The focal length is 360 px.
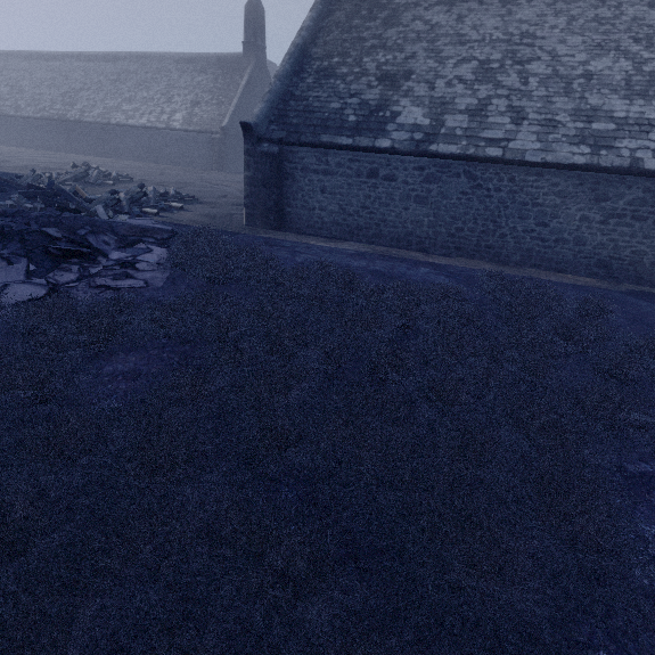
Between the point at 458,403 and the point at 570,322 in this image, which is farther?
the point at 570,322

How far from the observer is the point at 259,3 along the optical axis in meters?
29.6

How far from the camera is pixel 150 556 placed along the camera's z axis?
2479mm

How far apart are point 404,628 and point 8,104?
51312 mm

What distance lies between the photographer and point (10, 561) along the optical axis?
2401 millimetres

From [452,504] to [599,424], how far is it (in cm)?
281

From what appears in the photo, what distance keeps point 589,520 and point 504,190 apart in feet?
31.3

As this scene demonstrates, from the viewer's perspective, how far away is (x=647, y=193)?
955cm

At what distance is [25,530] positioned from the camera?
2486 millimetres

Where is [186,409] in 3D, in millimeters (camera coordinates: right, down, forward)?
(-1455, 840, 3686)

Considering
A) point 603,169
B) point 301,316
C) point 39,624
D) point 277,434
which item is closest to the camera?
point 39,624

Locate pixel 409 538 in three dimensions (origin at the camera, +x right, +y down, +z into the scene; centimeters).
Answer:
(62, 162, 283)

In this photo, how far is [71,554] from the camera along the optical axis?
2.46 meters

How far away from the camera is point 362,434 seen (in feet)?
12.2

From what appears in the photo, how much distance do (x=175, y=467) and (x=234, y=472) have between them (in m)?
0.51

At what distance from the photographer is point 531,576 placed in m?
2.60

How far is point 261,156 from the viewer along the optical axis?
38.6ft

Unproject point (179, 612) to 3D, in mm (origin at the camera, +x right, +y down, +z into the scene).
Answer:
(-889, 1702, 2149)

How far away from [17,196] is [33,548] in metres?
15.0

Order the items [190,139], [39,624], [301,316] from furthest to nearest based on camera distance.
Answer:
[190,139] → [301,316] → [39,624]

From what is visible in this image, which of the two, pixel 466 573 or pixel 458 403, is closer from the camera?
pixel 466 573

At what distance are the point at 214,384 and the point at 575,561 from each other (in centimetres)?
367

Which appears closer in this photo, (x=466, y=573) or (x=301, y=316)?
(x=466, y=573)
